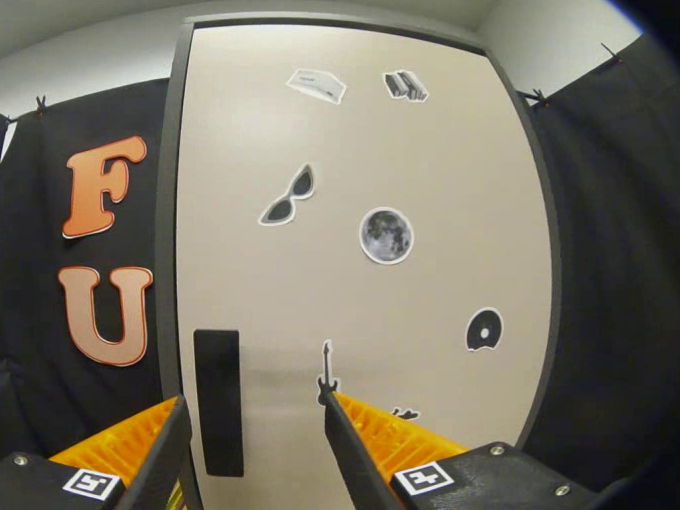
Q1. Which is further into the scene, the shoe cabinet door located at 354,290 or the spot at pixel 36,266? Reply in plain English.
A1. That's the spot at pixel 36,266.

Q2. the dark handle located at 218,402 further than 10 centimeters from cam
True or false?
A2. true

Q3. camera to the spot at pixel 296,382 distance pls
Reply in plain English.
A3. Its depth is about 22.9 centimeters.

Q4. distance from camera to the spot at pixel 39,288? Reply in plain English.
A4. Roughly 61.0 centimeters.

Q5. distance from camera to the spot at pixel 305,450? Reply in plain English.
A5. The depth is 22.6 centimeters.

Q6. How far is the spot at pixel 221,486 from me, looking through this camera? Reply in plain English.
A6. Around 20.7 centimeters.

